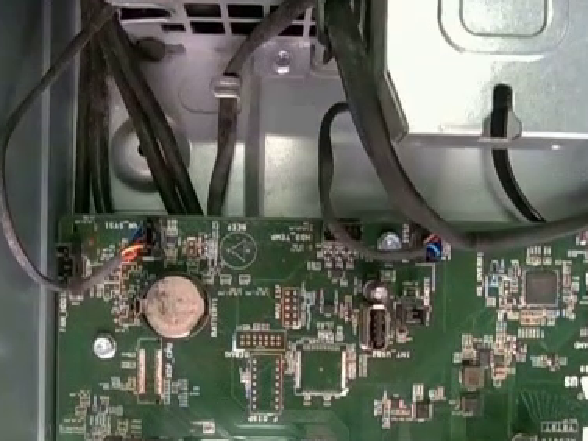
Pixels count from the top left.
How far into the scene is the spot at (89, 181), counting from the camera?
about 21.9 cm
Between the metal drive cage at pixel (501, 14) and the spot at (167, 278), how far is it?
about 12.3 cm
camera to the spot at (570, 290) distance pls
about 20.8 cm
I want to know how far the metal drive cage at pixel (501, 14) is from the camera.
about 13.0 cm
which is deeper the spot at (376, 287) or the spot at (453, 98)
the spot at (376, 287)
